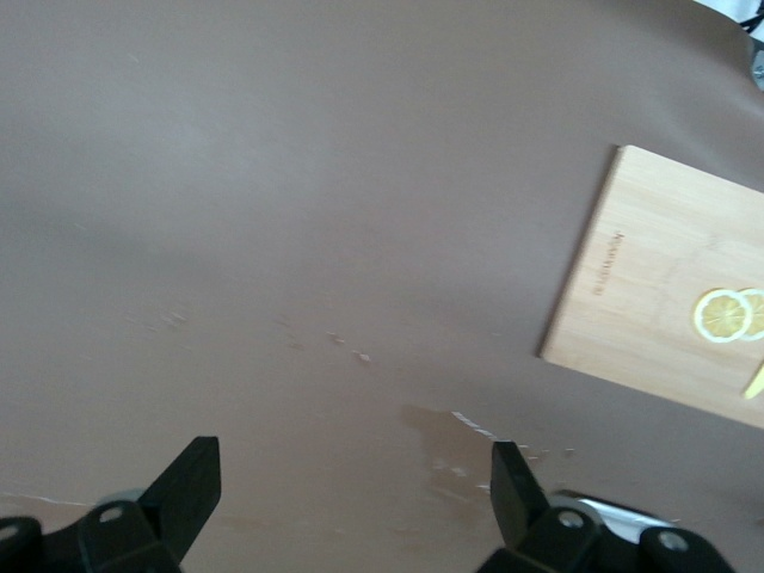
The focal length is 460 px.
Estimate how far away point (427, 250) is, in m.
0.49
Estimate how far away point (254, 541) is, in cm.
53.1
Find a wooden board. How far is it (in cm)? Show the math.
Location: (675, 233)
Edge pixels: (651, 392), (718, 178)
Size in pixels = √((718 - 651)² + (392 - 178)²) = 224 px
True size ≈ 24.2 cm
Distance from the camera = focal length · true size / size in pixels = 460 · 24.2 / 224 = 49.7 cm
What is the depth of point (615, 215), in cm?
48.5
